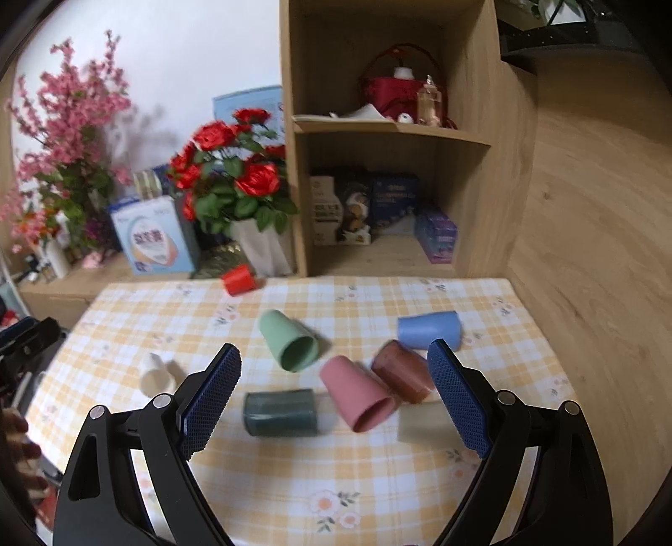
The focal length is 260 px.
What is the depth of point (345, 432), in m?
0.315
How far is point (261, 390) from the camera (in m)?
0.373
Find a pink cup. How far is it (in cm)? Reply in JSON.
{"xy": [365, 404], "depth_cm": 28.2}
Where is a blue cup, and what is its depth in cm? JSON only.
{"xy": [416, 332], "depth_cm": 40.1}
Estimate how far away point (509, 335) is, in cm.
43.3
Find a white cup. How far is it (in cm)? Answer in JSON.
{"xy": [157, 380], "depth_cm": 33.7}
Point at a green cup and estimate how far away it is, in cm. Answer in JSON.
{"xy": [302, 347], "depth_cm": 42.7}
